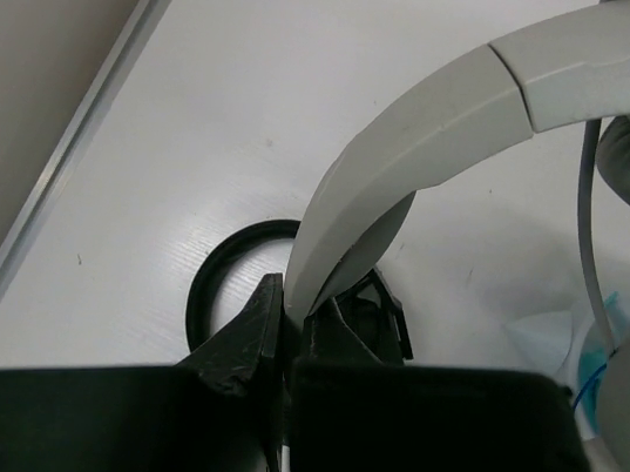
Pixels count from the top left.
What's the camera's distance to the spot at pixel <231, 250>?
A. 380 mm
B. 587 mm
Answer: A.
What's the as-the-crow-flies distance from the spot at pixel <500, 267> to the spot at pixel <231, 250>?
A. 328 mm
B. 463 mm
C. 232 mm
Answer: C.
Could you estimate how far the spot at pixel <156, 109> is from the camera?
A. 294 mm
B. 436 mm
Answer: B.
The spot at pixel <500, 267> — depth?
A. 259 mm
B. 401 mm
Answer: B.
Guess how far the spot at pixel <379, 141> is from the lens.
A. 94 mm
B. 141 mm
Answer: A.
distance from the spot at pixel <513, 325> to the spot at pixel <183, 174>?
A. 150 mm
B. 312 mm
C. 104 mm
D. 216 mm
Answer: B.
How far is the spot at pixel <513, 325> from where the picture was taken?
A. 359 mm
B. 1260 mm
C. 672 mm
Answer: A.
